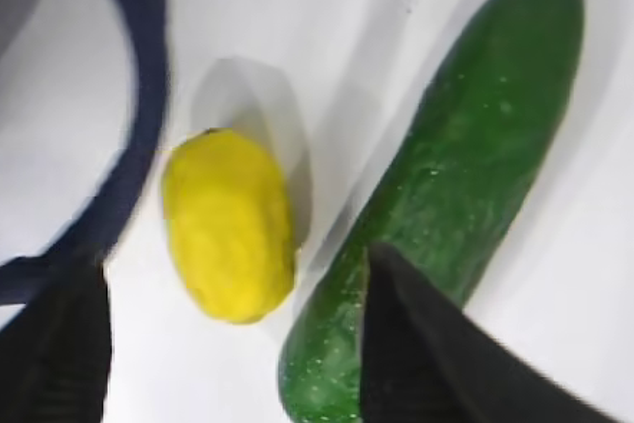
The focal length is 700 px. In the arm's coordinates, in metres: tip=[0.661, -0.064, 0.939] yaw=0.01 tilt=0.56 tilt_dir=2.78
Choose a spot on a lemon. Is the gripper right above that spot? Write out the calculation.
Lemon: at (224, 188)
Spot straight below the gripper: (445, 123)
Error right in the picture ≈ -0.071 m
Error up in the picture ≈ -0.023 m
Picture right, in the arm's axes = (cos(yaw), sin(yaw)) = (cos(0.01), sin(0.01)) = (1.000, 0.010)
Picture up, in the arm's axes = (-sin(yaw), cos(yaw)) = (-0.010, 1.000)
Move = error right × picture right + error up × picture up = -0.071 × (1.000, 0.010) + (-0.023) × (-0.010, 1.000) = (-0.071, -0.024) m
Target = tip + move = (0.661, -0.064) + (-0.071, -0.024) = (0.590, -0.088) m
Length of the move = √((-0.071)² + (-0.024)²) = 0.075 m
Lined up (within 0.02 m)? 0.075 ≥ 0.02, so no
